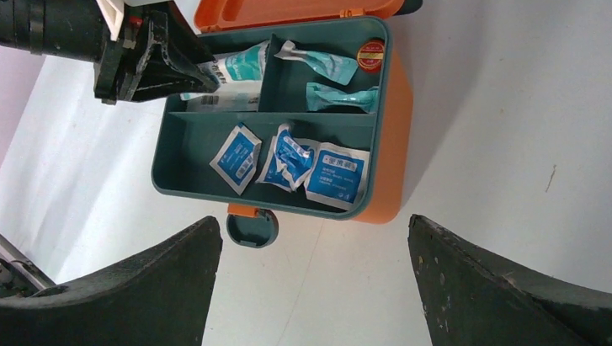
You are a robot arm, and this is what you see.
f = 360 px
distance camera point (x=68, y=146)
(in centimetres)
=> About 63.1 centimetres.
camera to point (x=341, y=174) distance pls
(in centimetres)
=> It's roughly 28.1 centimetres from the lens.
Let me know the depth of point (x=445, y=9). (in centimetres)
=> About 38.5 centimetres.
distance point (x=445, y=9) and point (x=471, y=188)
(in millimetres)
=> Estimated: 195 millimetres.
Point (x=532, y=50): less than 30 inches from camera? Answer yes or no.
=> yes
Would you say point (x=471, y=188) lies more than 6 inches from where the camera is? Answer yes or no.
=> yes
